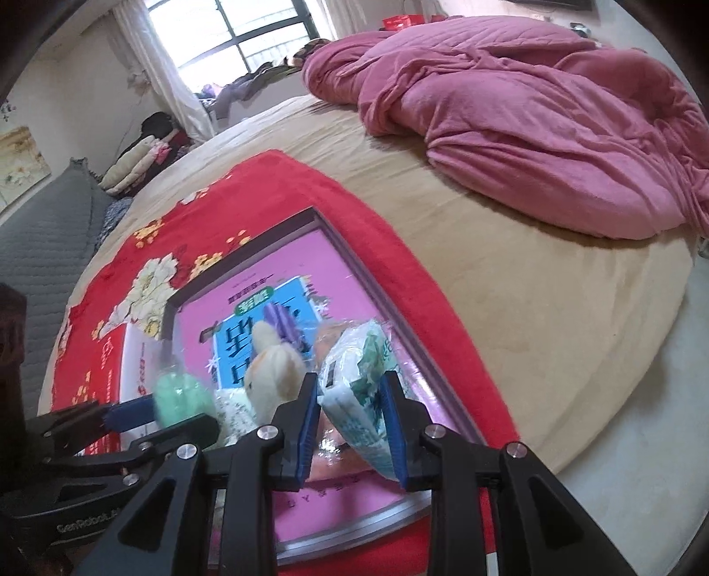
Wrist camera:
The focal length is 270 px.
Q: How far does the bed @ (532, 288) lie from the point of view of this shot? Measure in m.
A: About 0.202 m.
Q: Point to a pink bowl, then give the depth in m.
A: Pink bowl not found.
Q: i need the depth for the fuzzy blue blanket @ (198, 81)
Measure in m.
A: Fuzzy blue blanket not found.
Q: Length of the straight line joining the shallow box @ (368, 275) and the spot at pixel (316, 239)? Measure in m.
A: About 0.119 m.
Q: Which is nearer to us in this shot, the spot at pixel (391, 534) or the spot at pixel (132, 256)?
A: The spot at pixel (391, 534).
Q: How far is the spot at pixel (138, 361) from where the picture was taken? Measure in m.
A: About 0.204 m.
